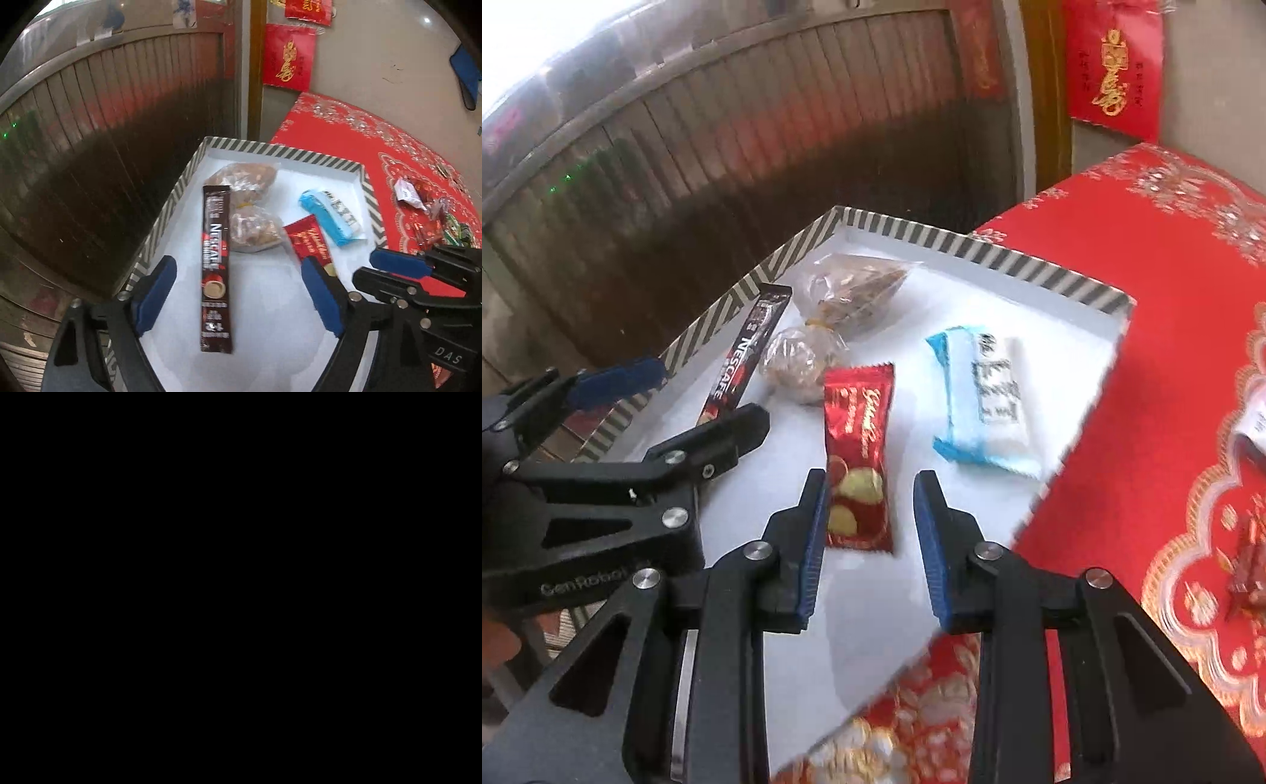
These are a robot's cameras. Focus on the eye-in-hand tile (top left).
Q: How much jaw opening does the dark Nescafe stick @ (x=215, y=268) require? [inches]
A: 0.8
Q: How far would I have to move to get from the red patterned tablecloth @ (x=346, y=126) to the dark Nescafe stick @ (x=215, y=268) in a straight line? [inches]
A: 17.0
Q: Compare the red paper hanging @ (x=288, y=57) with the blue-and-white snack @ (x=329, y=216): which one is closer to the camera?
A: blue-and-white snack
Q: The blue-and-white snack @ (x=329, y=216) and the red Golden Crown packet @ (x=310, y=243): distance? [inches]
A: 1.8
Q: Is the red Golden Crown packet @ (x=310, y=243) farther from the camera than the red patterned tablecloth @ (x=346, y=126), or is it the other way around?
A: red patterned tablecloth
